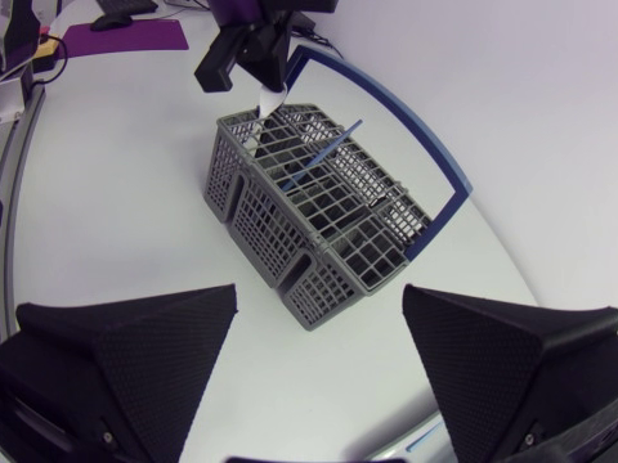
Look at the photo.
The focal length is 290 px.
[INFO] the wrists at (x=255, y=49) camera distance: 190 mm.
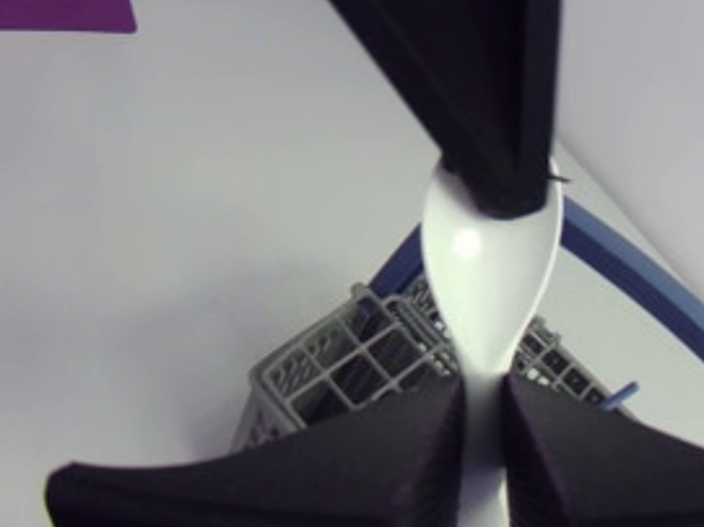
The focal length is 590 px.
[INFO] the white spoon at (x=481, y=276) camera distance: 108 mm.
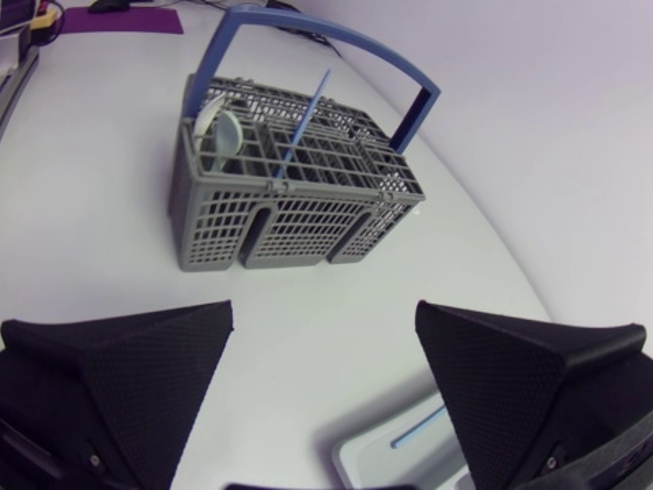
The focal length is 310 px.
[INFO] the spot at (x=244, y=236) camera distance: 246 mm.
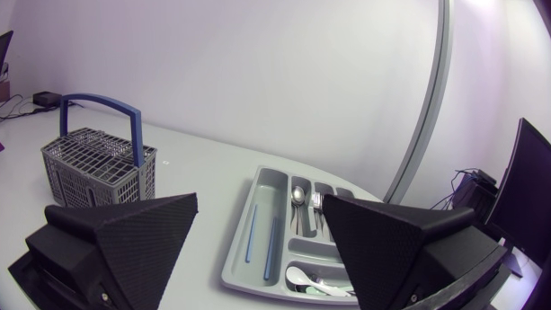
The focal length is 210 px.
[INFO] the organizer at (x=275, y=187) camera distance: 562 mm.
